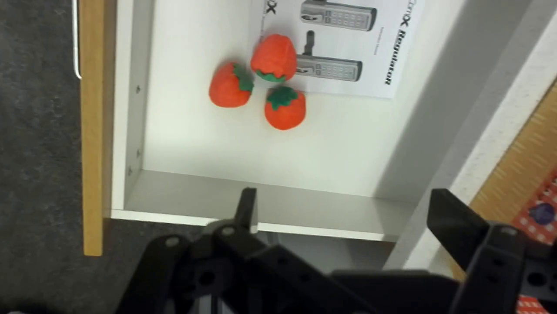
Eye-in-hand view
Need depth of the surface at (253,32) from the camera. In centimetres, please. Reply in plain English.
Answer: The estimated depth of the surface at (253,32) from the camera is 36.4 cm.
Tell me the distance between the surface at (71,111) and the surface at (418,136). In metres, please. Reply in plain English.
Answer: The surface at (71,111) and the surface at (418,136) sit about 1.121 m from each other.
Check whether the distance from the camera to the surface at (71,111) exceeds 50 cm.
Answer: yes
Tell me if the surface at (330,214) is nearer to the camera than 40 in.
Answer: yes
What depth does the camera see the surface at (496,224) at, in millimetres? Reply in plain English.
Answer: The camera is separated from the surface at (496,224) by 121 mm.
